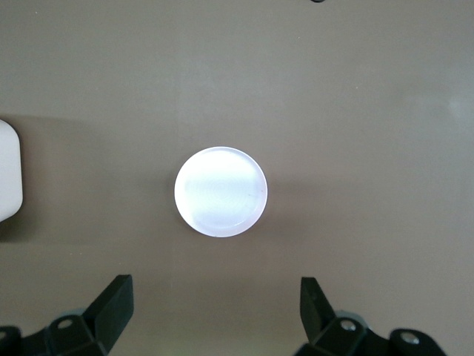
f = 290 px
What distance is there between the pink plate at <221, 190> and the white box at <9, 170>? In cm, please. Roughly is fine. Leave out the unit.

39

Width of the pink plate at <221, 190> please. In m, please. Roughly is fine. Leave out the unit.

0.19

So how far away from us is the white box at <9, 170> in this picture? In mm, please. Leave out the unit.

519

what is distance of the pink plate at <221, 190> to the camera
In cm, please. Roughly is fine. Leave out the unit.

59

